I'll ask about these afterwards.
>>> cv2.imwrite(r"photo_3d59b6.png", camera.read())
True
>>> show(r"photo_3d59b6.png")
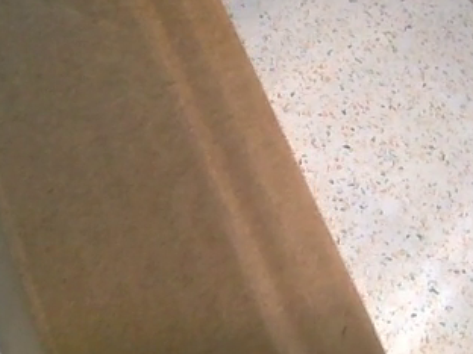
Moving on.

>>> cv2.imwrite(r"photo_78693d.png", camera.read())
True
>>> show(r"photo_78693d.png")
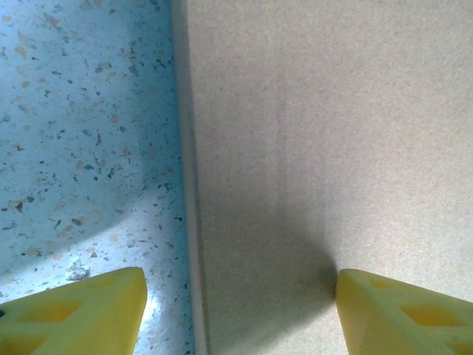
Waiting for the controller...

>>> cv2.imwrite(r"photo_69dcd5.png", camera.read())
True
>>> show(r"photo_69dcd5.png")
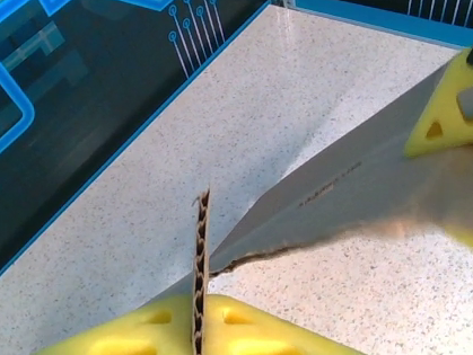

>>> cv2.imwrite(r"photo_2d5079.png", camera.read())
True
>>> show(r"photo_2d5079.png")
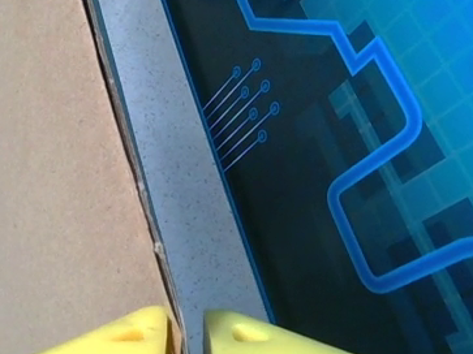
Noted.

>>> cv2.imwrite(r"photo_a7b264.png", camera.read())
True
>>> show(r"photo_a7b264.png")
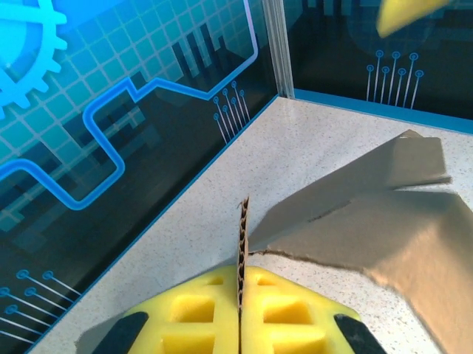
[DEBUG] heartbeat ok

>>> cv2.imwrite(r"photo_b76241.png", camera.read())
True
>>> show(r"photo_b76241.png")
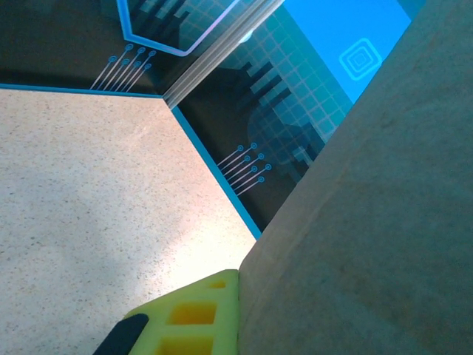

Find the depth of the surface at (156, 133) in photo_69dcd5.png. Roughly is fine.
28 inches

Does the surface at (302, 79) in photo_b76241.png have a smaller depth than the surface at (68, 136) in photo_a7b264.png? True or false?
False

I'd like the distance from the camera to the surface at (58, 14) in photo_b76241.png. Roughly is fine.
17 inches

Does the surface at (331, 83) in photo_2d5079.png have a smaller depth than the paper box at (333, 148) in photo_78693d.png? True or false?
False

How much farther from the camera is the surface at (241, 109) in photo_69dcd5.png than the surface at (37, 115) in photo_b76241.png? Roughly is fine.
9 inches

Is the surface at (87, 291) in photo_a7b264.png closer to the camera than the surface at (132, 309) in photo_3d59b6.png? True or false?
False

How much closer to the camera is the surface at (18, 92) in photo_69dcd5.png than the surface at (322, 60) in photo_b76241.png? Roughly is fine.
7 inches

